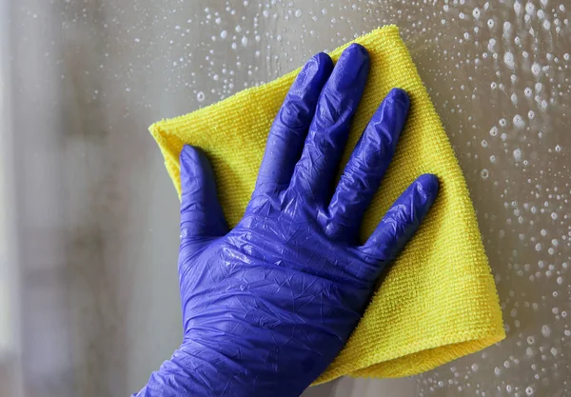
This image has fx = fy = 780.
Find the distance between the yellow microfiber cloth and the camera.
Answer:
410 mm.
